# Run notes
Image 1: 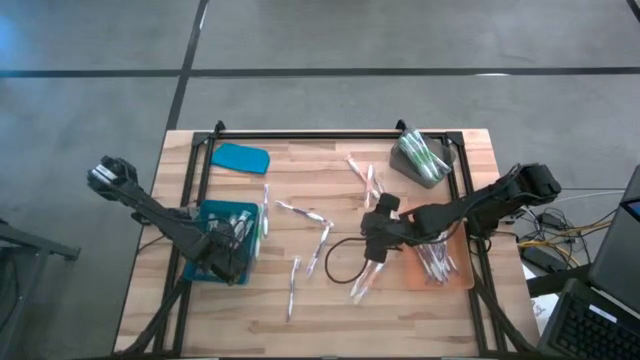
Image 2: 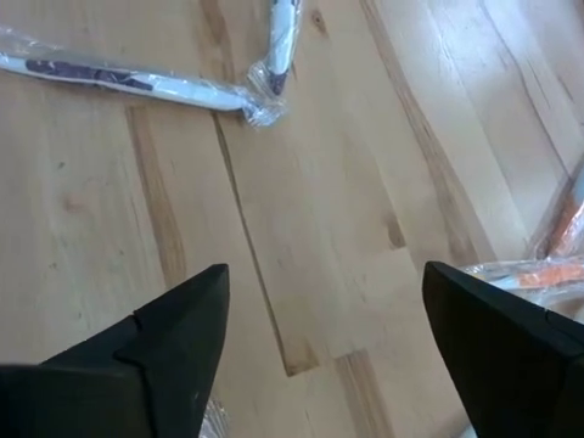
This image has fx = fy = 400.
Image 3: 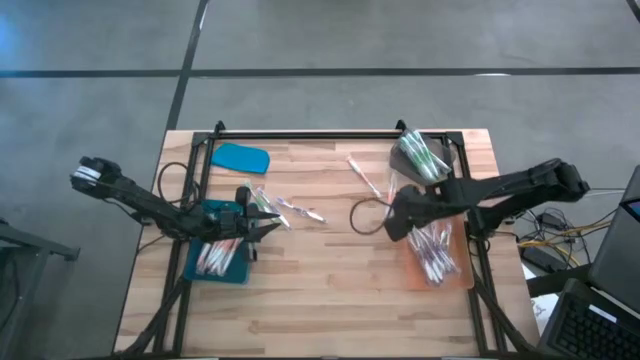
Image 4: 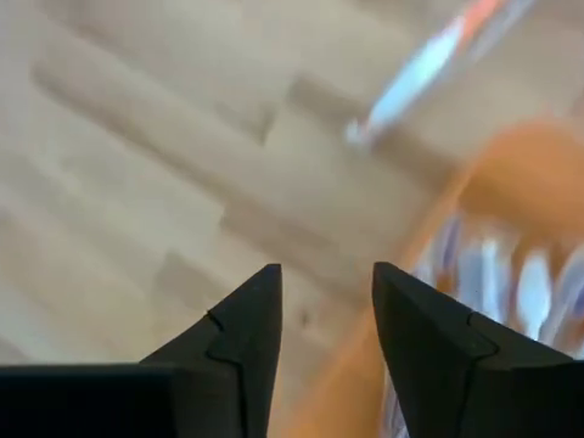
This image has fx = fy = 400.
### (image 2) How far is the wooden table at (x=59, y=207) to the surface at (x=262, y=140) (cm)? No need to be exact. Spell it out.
eleven centimetres

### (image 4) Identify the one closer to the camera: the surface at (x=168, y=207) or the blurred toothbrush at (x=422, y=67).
the blurred toothbrush at (x=422, y=67)

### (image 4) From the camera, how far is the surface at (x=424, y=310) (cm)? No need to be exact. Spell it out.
eight centimetres

